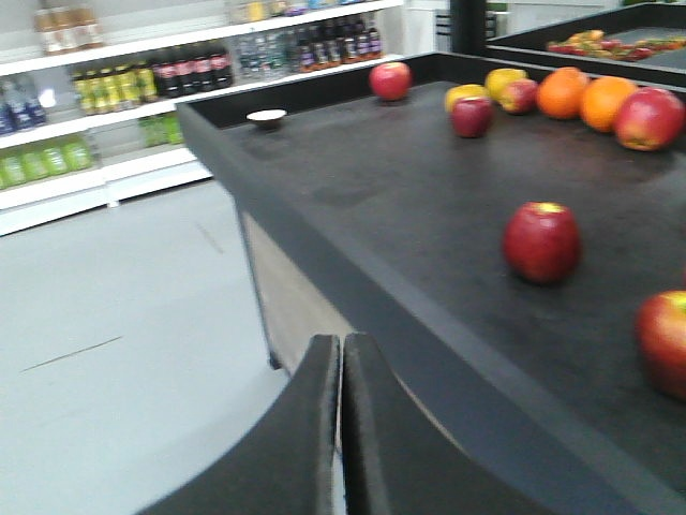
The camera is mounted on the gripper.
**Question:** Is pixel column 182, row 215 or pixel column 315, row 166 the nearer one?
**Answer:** pixel column 315, row 166

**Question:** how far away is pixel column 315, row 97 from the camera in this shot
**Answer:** about 1.32 meters

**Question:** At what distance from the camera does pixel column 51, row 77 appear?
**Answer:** about 2.78 meters

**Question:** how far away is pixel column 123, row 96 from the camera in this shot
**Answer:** about 2.73 meters

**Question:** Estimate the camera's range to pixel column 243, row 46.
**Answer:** about 3.04 meters

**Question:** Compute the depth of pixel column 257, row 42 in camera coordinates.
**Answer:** about 2.95 meters

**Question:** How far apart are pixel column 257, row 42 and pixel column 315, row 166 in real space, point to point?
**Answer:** about 2.24 meters

